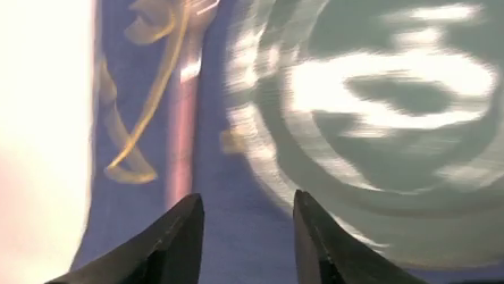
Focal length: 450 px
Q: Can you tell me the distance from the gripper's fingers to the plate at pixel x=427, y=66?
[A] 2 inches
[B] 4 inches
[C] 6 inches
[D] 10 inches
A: [C]
